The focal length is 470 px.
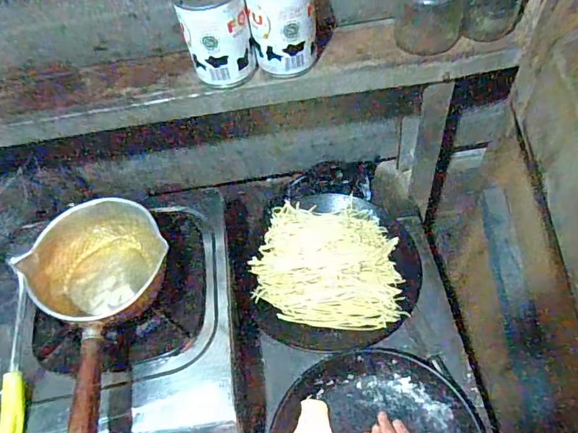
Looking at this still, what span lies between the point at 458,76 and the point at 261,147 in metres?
0.33

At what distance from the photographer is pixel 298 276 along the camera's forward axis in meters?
0.70

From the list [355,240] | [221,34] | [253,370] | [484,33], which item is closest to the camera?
[221,34]

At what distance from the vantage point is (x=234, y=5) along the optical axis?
49.5 cm

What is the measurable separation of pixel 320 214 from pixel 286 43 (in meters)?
0.30

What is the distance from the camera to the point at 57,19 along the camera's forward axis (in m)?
0.56

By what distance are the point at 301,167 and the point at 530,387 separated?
0.46m

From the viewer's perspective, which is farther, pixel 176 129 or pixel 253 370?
pixel 176 129

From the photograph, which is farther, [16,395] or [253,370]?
[253,370]

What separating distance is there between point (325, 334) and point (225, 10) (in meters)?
0.43

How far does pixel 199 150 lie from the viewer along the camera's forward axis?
76.4cm

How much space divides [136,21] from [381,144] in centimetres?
41.9

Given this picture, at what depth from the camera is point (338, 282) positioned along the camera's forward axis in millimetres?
691

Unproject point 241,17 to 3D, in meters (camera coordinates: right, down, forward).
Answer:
(-0.051, -0.210, 0.504)

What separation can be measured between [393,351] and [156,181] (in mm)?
452

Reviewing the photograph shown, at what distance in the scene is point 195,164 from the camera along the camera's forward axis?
0.77 meters

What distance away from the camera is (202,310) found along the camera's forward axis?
0.58m

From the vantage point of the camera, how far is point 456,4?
0.54 metres

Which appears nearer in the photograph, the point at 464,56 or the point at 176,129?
the point at 464,56

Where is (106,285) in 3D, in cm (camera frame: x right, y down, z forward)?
(-22.3, 8.5, 57.4)

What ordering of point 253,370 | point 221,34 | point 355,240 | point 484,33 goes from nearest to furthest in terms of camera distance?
point 221,34, point 484,33, point 253,370, point 355,240

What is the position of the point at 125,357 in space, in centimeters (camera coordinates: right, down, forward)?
(-18.7, 16.2, 53.5)

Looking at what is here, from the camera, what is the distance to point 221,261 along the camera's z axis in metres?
0.62
